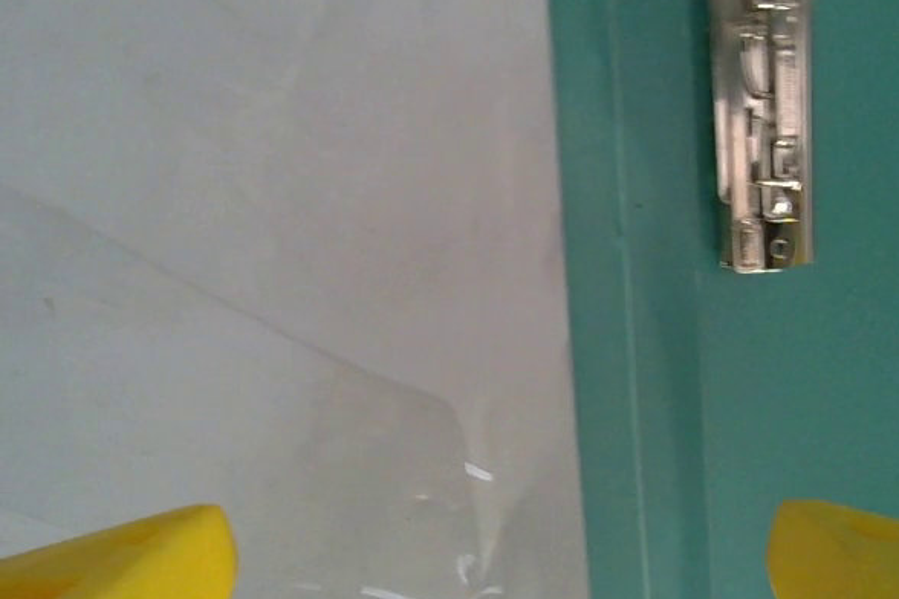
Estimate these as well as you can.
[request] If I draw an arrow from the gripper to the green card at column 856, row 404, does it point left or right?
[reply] Right.
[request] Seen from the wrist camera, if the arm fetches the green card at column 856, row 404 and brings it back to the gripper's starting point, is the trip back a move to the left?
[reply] Yes.
